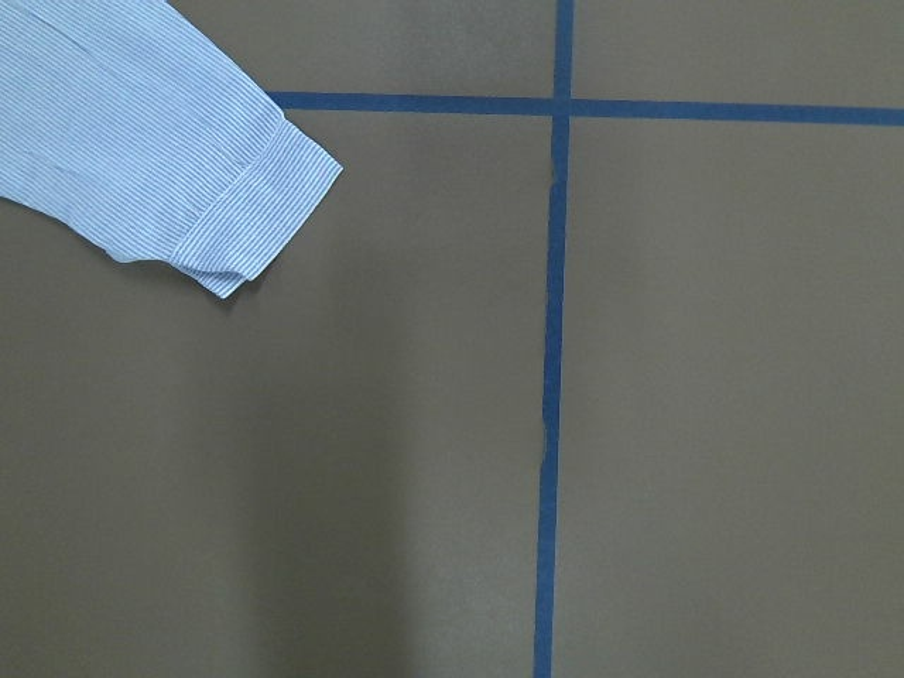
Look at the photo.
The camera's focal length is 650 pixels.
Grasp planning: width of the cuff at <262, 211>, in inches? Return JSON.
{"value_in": 1.8}
